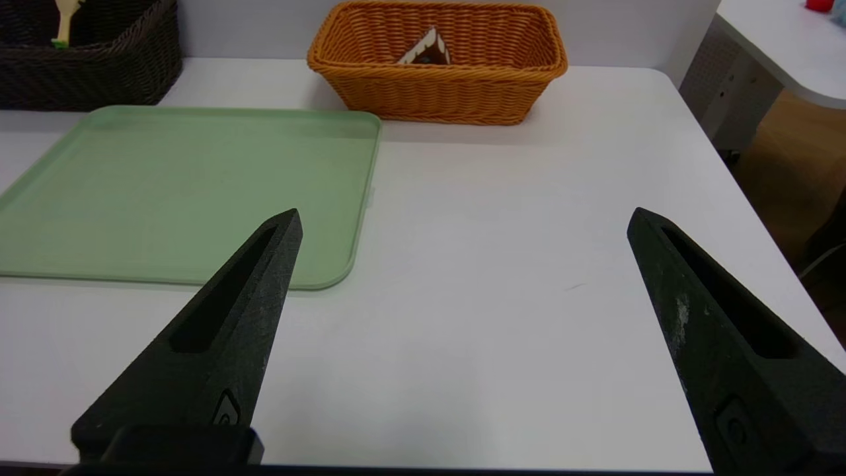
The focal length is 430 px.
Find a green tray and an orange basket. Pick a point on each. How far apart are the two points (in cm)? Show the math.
Green tray: at (148, 194), depth ≈ 45.2 cm
Orange basket: at (483, 90), depth ≈ 48.2 cm
Offset in the image plane ≈ 37.9 cm
Depth offset = 48.2 - 45.2 = 3.0 cm
Distance = sqrt(offset in the image plane^2 + depth offset^2) = sqrt(37.9^2 + 3.0^2) = 38.0 cm
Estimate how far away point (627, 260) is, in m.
0.40
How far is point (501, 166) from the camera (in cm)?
48.5
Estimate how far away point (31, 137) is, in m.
0.52
